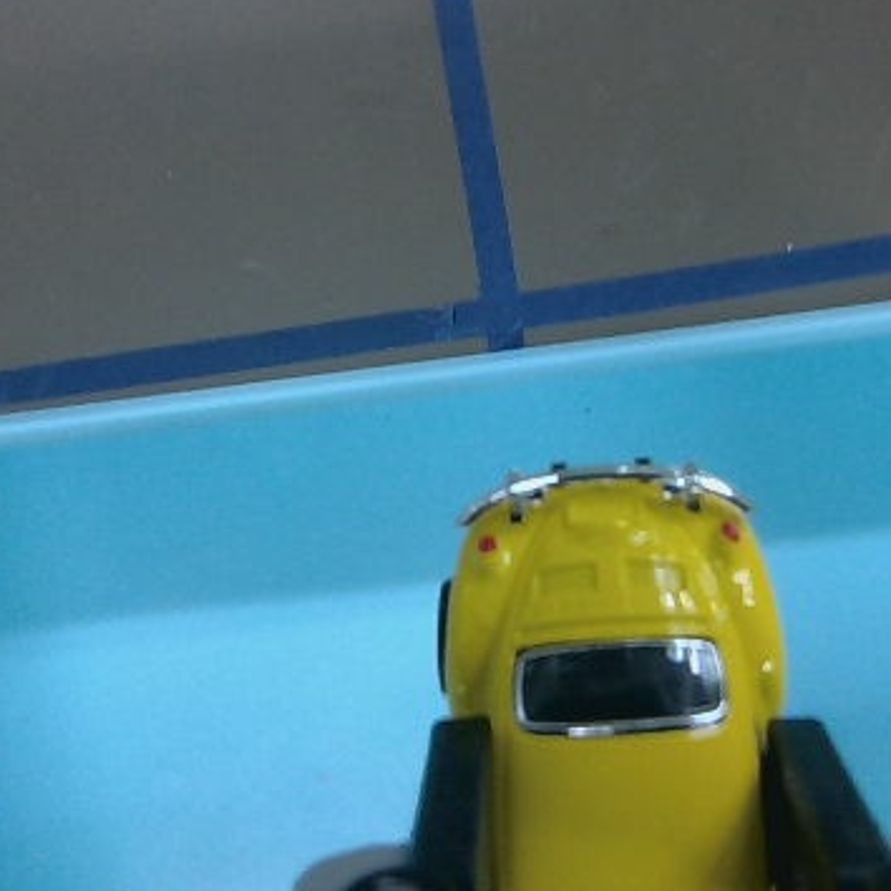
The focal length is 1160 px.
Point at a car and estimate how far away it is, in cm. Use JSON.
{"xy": [615, 633], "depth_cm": 15.1}
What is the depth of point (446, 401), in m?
0.312
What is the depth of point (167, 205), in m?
0.313
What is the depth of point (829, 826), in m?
0.128
